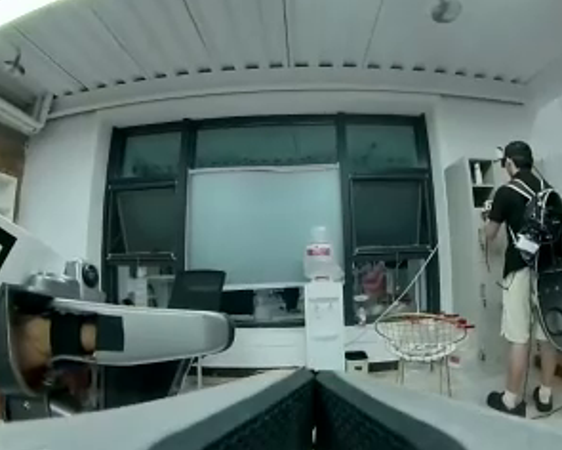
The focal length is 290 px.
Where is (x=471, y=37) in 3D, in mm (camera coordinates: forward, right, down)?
(1991, 1661, -1719)

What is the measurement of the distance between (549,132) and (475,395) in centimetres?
310.9

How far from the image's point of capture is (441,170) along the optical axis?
2.596m

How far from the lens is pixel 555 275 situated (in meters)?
1.235

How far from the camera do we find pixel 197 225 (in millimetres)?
3133

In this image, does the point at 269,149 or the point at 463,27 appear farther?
the point at 269,149

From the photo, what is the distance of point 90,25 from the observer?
198.5 centimetres

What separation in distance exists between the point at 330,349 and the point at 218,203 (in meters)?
1.902

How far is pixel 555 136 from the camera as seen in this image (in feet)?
8.132

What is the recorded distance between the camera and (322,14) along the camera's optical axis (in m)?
2.012

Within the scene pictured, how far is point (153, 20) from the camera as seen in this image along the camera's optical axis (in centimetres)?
204.4

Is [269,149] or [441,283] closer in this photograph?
[441,283]

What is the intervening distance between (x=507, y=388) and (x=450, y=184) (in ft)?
5.887

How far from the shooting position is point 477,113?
102.74 inches

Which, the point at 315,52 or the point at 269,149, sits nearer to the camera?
the point at 315,52

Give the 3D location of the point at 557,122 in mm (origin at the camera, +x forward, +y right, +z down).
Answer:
(2496, 3337, -1291)

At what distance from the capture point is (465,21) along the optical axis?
183.7cm

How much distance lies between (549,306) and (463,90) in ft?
7.895

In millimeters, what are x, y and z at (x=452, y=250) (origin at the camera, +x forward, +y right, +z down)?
(2392, 1588, 241)

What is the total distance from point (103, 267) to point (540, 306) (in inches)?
155.20

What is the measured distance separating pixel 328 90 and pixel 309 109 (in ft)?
1.293
